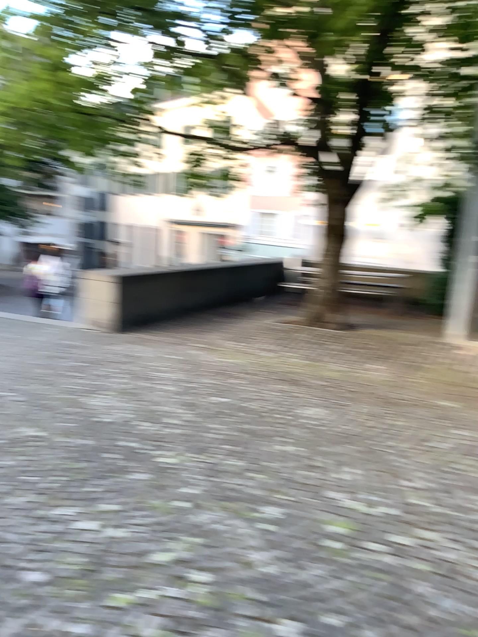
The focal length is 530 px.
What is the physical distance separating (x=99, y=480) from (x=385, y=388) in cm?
297

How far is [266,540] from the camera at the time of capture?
2.29 m

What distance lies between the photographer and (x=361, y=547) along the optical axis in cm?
225

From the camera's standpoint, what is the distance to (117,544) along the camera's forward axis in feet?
7.31

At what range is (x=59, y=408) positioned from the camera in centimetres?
415

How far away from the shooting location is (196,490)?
2.77m

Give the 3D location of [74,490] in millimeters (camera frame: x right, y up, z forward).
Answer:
(-848, -928, 2740)

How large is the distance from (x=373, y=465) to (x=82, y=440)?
1858 mm

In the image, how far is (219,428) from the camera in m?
3.78

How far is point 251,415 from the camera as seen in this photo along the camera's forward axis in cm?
407

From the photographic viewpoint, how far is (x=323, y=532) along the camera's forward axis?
93.0 inches

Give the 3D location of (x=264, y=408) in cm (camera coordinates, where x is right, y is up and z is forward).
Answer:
(21, -78, 426)

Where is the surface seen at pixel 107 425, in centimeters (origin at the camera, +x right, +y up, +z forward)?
(-94, -82, 378)

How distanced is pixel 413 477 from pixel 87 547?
179 cm

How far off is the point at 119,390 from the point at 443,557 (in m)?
3.17

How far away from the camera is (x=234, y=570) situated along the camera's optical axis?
207 cm

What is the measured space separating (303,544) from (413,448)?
146 cm
